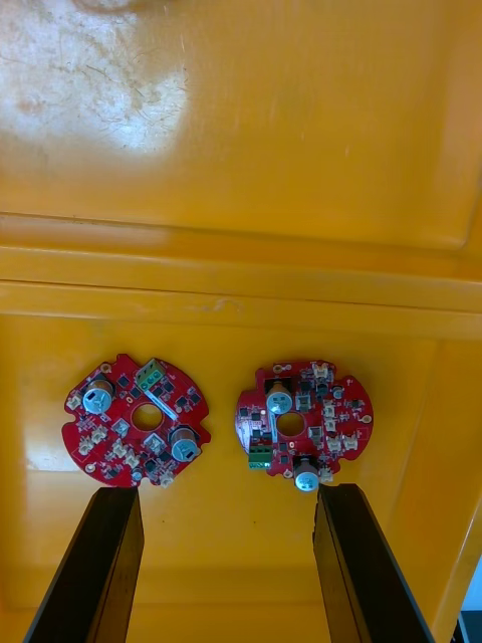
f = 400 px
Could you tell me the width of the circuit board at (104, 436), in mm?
91 millimetres
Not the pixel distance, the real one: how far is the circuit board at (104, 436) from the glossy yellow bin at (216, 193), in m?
0.165 metres
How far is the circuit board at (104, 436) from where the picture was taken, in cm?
25.1 centimetres
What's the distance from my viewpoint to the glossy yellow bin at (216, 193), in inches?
8.8 inches
